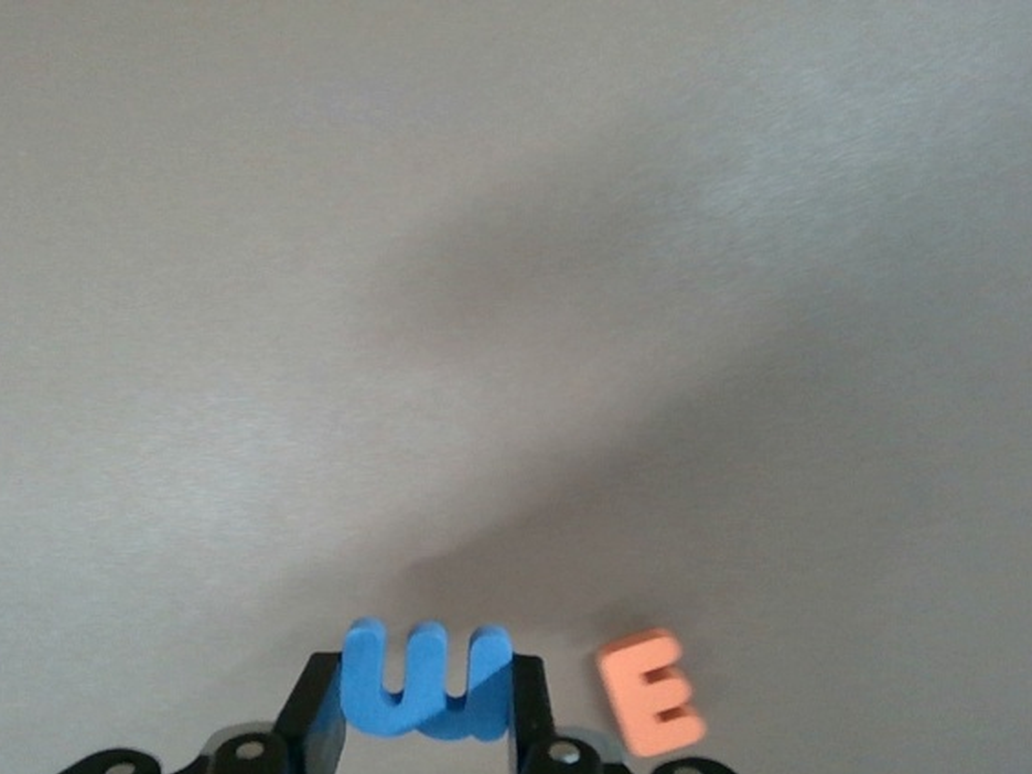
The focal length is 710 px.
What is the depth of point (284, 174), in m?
0.183
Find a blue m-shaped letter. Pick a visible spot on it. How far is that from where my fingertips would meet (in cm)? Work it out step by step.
Where the fingertips would meet: at (424, 715), depth ≈ 16.4 cm
Blue m-shaped letter: at (379, 712), depth ≈ 14.4 cm
Ahead = object depth - fingertip depth = 14.4 - 16.4 = -2.0 cm
Right of the fingertips ≈ -0.8 cm
Down from the fingertips ≈ -0.8 cm
Distance = √(ahead² + right² + down²) = √((-2.0)² + (-0.8)² + (-0.8)²) = 2.3 cm
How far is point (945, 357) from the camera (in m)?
0.186
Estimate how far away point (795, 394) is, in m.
0.188
